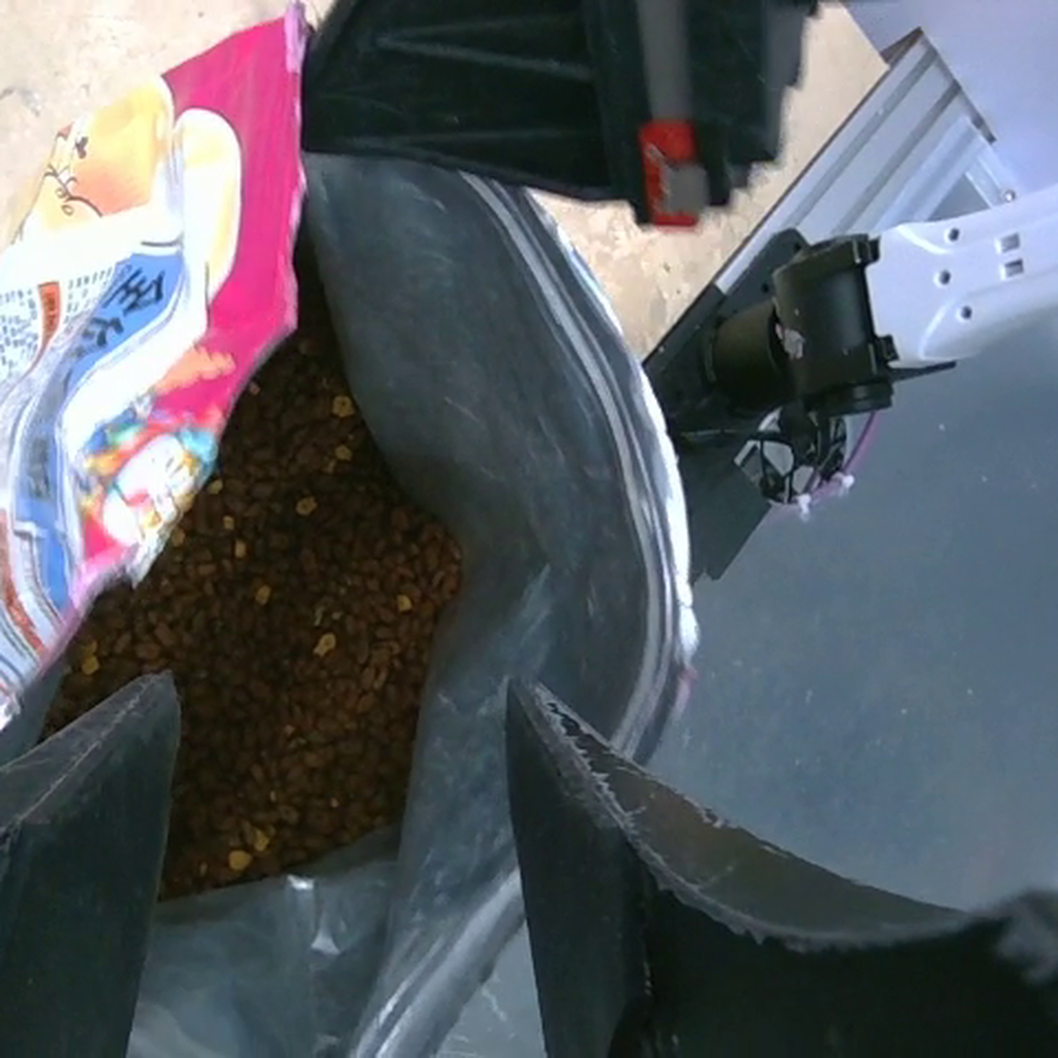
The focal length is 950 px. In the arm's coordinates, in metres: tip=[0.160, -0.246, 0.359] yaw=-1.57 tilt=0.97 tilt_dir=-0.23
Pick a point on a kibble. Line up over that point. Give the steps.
Kibble: at (283, 611)
Spot straight below the gripper: (173, 653)
Error right in the picture: about 0.042 m
Error up in the picture: about 0.016 m
Picture right, in the arm's axes = (cos(yaw), sin(yaw)) = (cos(-1.57), sin(-1.57)) = (0.001, -1.000)
Picture up, in the arm's axes = (-sin(yaw), cos(yaw)) = (1.000, 0.001)
Move = error right * picture right + error up * picture up = 0.042 * (0.001, -1.000) + 0.016 * (1.000, 0.001) = (0.016, -0.042) m
Target = tip + move = (0.160, -0.246) + (0.016, -0.042) = (0.176, -0.288) m
Length of the move = sqrt(0.016^2 + (-0.042)^2) = 0.045 m
Lined up before the move (within 0.02 m)? 0.045 >= 0.02, so no
